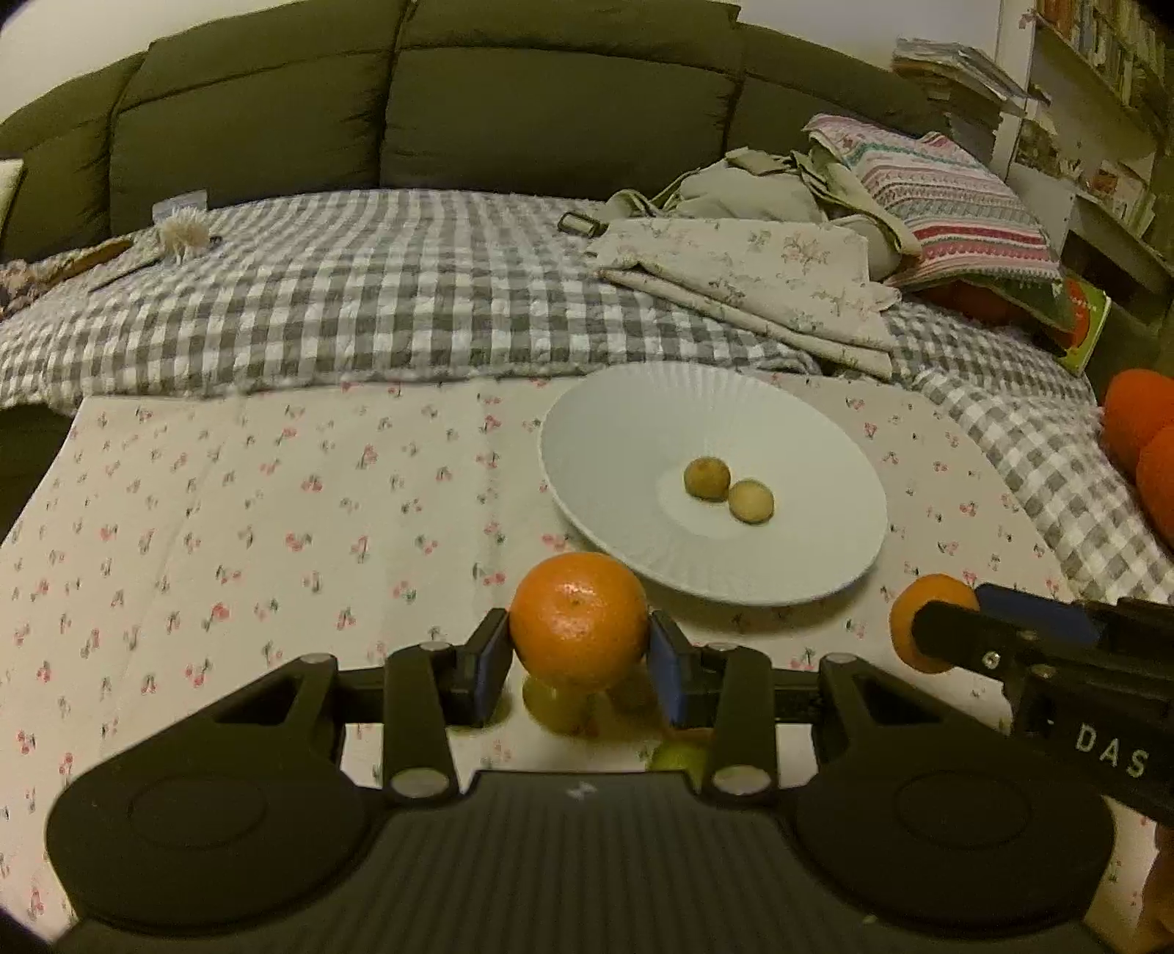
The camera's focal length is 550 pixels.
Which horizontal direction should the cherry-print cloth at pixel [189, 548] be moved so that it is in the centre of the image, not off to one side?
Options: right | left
right
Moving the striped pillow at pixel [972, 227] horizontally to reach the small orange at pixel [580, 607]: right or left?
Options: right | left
left
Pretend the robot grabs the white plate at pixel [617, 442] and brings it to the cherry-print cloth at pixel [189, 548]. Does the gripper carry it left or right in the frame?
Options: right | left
left
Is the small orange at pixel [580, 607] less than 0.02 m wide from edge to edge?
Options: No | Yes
No
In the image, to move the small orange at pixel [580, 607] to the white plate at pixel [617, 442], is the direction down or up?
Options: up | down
up
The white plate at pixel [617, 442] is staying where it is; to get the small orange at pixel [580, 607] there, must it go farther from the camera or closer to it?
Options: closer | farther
farther
